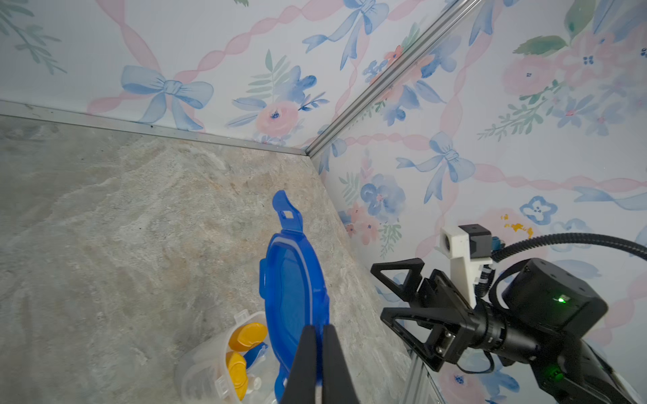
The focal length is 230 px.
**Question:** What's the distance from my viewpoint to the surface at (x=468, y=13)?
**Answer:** 57.5 centimetres.

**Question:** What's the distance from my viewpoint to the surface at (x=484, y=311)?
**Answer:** 27.2 centimetres.

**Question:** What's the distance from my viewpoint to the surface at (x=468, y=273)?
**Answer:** 26.0 centimetres.

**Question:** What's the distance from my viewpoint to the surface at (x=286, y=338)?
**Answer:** 13.1 centimetres.

